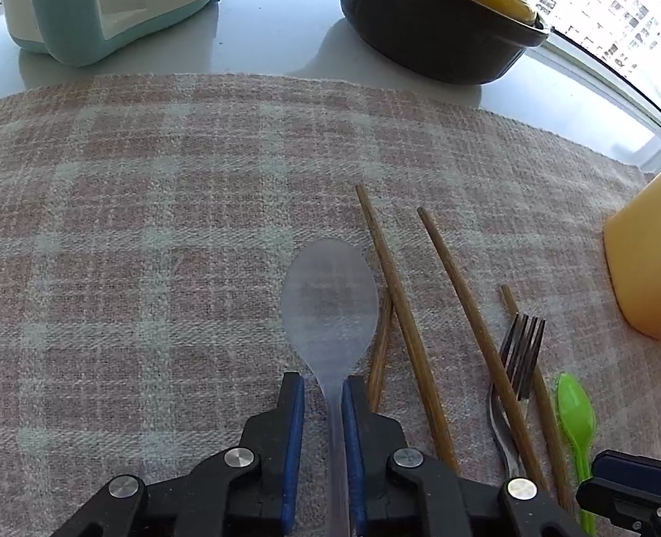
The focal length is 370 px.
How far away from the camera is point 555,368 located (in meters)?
0.160

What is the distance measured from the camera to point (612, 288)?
205mm

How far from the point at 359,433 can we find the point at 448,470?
0.025 metres

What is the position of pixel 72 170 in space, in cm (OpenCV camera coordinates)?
(-11.5, -4.6, 13.5)

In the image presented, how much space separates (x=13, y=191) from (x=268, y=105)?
0.443 feet

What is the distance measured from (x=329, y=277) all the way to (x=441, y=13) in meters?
0.181

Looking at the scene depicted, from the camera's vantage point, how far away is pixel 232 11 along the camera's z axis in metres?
0.225

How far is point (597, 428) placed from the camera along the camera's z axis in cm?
15.3

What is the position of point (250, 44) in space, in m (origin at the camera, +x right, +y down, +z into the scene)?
(-0.050, -0.146, 0.208)

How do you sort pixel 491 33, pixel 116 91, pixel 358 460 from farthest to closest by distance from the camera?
pixel 491 33 → pixel 116 91 → pixel 358 460

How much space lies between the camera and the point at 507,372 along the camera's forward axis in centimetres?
14.5

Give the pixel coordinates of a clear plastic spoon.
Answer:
(329,296)

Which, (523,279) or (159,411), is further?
(523,279)

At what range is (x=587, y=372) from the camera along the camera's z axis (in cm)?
16.6

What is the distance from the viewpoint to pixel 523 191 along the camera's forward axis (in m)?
0.213

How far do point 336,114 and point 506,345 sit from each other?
0.143 meters

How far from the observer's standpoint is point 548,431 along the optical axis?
142 millimetres

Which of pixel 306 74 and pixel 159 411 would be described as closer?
pixel 159 411
